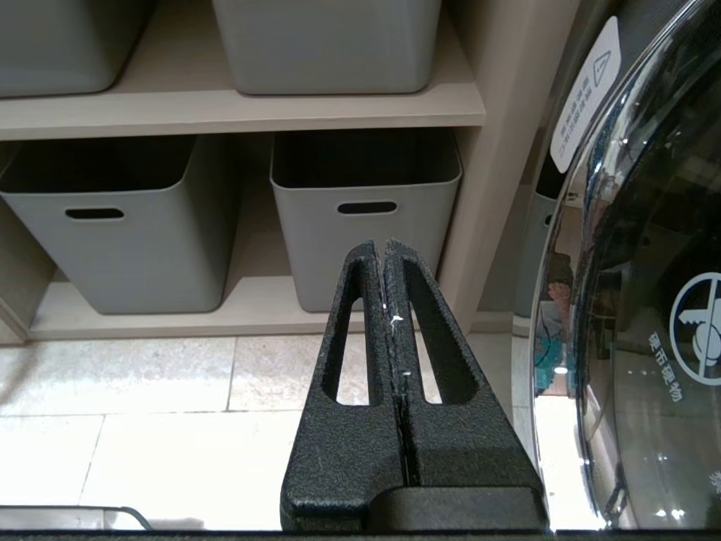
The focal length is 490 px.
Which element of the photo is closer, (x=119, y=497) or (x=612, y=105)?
(x=612, y=105)

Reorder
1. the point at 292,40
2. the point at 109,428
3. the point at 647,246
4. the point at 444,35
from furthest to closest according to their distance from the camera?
the point at 109,428 → the point at 444,35 → the point at 292,40 → the point at 647,246

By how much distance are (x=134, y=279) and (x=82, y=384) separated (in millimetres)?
218

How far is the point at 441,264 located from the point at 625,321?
1.619 ft

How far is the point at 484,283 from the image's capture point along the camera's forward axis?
681mm

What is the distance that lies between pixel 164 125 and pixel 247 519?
1.786 ft

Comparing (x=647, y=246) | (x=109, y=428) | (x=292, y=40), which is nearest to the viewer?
(x=647, y=246)

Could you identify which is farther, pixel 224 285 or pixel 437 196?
pixel 224 285

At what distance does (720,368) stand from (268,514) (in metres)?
0.631

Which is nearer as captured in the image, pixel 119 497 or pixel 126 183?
pixel 119 497

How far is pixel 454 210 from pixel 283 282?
36.5 cm

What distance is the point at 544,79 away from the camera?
43.8 cm

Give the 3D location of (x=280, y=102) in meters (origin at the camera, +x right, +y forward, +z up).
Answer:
(-0.093, 0.559, 0.193)

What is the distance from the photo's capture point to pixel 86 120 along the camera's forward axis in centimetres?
54.2

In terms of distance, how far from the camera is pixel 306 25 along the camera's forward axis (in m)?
0.491

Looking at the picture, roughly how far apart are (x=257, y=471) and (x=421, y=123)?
0.552 meters

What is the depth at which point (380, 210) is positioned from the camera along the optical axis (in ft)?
2.189

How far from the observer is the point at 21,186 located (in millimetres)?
666

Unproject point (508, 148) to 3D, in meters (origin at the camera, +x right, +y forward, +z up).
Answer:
(0.149, 0.504, 0.125)

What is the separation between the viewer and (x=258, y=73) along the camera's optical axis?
537 millimetres

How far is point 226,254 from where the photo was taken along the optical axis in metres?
0.884

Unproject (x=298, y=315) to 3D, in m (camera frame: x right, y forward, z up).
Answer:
(-0.112, 0.870, -0.079)

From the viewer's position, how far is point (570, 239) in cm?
32.9
